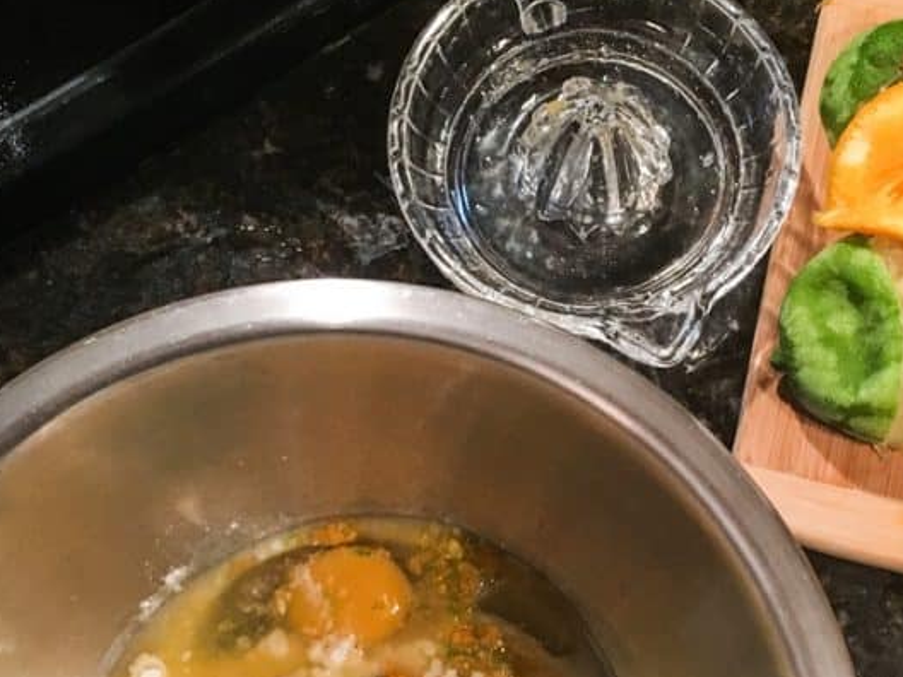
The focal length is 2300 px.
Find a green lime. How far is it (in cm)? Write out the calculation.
Pixel: (852, 344)
Edge pixels: (825, 247), (888, 448)
Apparent size = √((888 − 825)² + (448 − 247)²) = 211 px
Physical size ≈ 6.4 cm
Distance from the camera = focal length × physical size ÷ apparent size = 2300 × 6.4 ÷ 211 = 69.8 cm
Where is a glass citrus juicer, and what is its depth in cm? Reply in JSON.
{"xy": [594, 141], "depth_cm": 75.3}
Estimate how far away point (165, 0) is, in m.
0.714
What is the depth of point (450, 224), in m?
0.732
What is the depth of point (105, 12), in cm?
71.3
